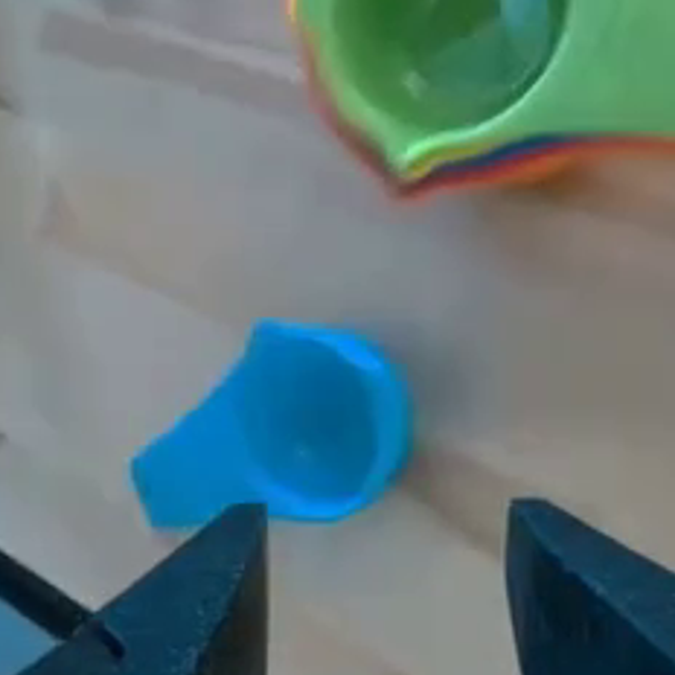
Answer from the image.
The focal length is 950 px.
<question>How wide is the blue cup @ (283, 434) where the fingers would close on it in centimetres? Roughly is fine. Digits only.</question>
<answer>6</answer>
<question>distance camera the blue cup @ (283, 434)
Report lengths in centimetres. Roughly is fine. Digits only.</question>
<answer>31</answer>
